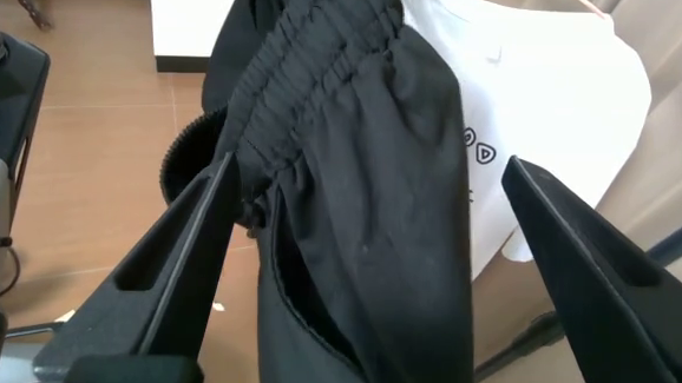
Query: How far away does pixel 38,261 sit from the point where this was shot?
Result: 116 cm
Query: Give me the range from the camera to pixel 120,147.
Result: 154 cm
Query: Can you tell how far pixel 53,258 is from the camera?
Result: 118 cm
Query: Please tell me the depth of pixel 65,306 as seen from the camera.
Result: 110 cm
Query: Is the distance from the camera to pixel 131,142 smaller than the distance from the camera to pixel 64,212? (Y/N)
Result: N
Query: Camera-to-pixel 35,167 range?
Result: 137 cm
